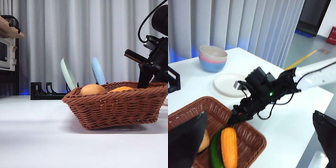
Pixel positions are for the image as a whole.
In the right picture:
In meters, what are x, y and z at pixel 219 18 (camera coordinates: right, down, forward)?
(-0.206, -0.421, 1.036)

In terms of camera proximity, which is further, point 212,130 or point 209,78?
point 209,78

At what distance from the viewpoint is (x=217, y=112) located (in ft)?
1.988

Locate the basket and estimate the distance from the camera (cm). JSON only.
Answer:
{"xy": [250, 137], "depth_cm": 53.3}

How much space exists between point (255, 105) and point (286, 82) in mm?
120

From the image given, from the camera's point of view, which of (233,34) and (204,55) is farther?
(233,34)

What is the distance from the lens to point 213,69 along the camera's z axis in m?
0.866

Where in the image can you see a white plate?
(232, 84)

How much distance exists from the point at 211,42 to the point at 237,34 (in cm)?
22.0

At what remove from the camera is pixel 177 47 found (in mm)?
921

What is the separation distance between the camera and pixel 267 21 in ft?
4.793

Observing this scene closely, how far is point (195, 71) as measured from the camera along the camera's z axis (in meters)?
0.873

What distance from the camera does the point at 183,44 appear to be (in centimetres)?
92.0

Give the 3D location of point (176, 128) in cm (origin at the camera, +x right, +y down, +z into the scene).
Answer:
(-4.7, 2.8, 10.2)

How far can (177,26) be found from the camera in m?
0.855

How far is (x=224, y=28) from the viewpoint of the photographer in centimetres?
109.9

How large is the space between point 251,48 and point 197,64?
65.0cm

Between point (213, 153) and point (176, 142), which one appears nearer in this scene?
point (176, 142)

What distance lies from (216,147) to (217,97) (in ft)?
0.939
